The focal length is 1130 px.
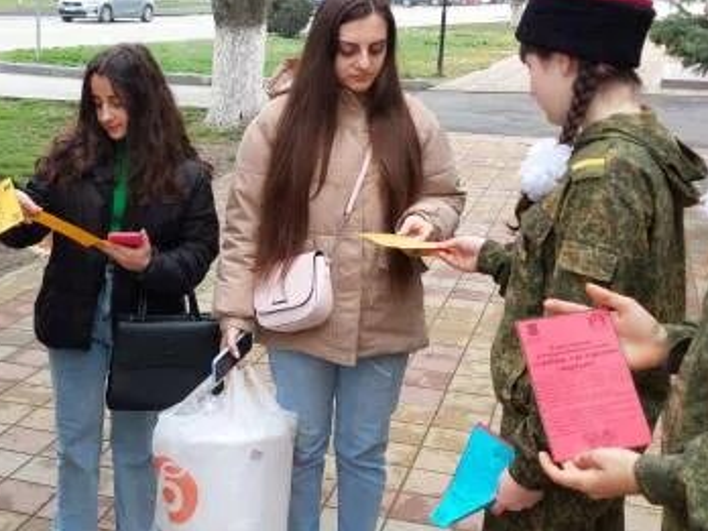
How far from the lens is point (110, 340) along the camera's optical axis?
133 inches

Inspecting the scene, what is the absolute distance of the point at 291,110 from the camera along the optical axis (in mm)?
3226

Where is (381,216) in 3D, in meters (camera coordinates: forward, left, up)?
(3.26, -0.07, 0.14)

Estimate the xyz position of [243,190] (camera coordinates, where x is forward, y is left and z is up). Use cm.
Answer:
(328, 32, 22)

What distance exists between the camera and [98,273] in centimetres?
328

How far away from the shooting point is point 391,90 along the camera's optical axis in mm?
3303

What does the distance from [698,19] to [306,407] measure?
6.53 m

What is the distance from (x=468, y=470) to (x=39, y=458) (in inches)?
103

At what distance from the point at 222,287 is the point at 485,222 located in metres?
6.14

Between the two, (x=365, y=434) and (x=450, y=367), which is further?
(x=450, y=367)

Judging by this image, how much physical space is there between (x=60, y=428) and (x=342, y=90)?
1371mm

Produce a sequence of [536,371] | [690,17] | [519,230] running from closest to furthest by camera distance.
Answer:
[536,371]
[519,230]
[690,17]

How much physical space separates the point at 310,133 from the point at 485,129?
12085mm

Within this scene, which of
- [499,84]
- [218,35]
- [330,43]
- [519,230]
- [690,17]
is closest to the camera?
[519,230]

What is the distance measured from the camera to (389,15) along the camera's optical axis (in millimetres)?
3217

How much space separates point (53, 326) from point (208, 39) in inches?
981

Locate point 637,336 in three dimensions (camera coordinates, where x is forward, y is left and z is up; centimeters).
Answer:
(214, -50, -13)

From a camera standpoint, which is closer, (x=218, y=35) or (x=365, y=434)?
(x=365, y=434)

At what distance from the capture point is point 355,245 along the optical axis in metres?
3.24

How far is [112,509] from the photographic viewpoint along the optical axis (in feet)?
13.7

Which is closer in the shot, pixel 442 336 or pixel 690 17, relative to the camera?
pixel 442 336

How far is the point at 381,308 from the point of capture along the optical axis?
3268 millimetres

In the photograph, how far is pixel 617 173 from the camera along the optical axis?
220 centimetres
